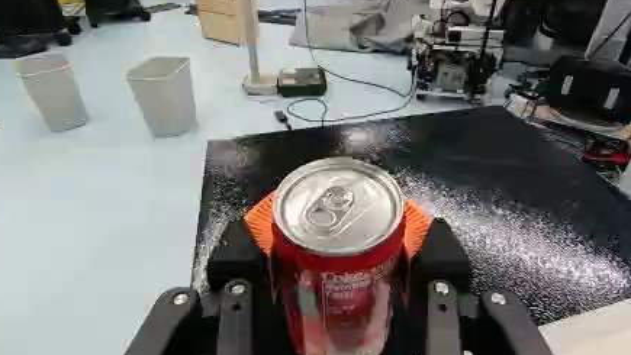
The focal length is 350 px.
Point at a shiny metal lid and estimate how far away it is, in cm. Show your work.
Location: (331, 203)
Opposite edges: (273, 205), (402, 205)
Size in the image = 402 − 273 = 129 px
True size ≈ 5.6 cm
Distance = focal length × true size ÷ size in the image = 350 × 5.6 ÷ 129 = 15.2 cm
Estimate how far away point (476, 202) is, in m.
0.383
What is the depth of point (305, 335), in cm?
17.2
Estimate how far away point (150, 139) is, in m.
2.003
